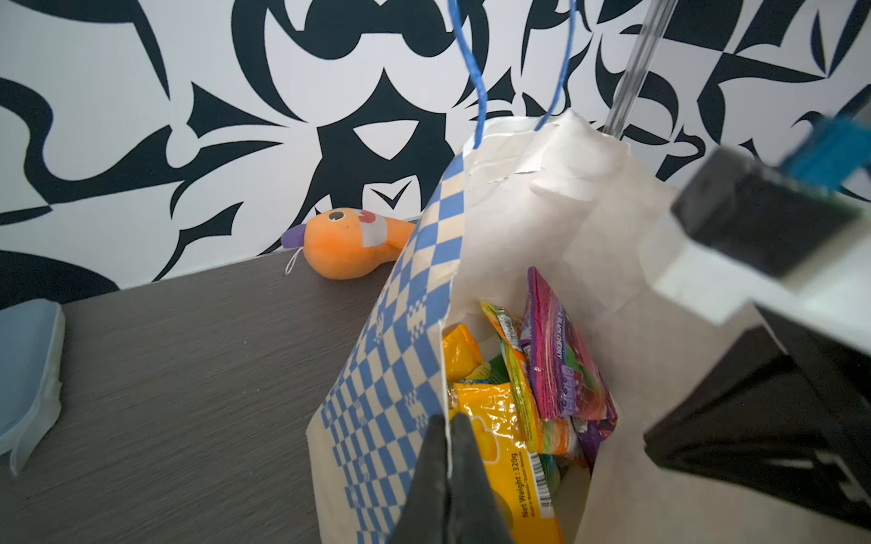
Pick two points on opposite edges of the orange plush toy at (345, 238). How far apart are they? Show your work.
Physical span: about 9.9 cm
Opposite edges: (335, 278), (354, 209)
Span in pixels = sqrt((354 - 335)^2 + (278 - 209)^2) = 72 px
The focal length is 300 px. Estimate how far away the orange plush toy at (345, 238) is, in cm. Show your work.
Distance from the camera = focal length * physical span / span in pixels = 300 * 9.9 / 72 = 41.2 cm
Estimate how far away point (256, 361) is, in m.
0.38
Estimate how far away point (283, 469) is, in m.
0.30
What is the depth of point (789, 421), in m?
0.11
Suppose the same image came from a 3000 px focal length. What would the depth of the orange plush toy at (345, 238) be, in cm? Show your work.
Distance from the camera = focal length * physical span / span in pixels = 3000 * 9.9 / 72 = 412.5 cm
